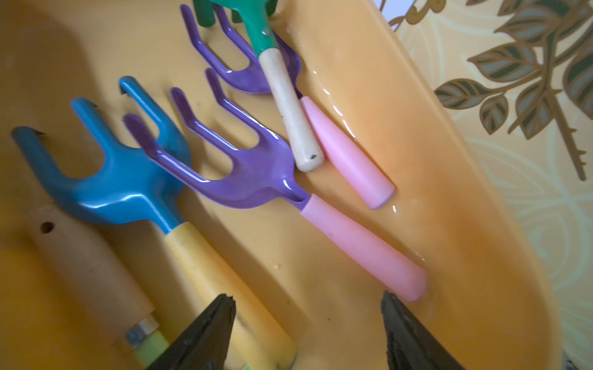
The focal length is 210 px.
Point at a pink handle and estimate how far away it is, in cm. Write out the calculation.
Position in the image: (363, 245)
Opposite edges: (306, 204), (422, 292)
Size in the image = sqrt((422 - 306)^2 + (292 - 204)^2) = 146 px
True size: about 10.2 cm
Distance = focal length * true size / size in the image = 210 * 10.2 / 146 = 14.7 cm
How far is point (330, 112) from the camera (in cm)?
19.0
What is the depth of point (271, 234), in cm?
16.0
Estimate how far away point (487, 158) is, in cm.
19.9
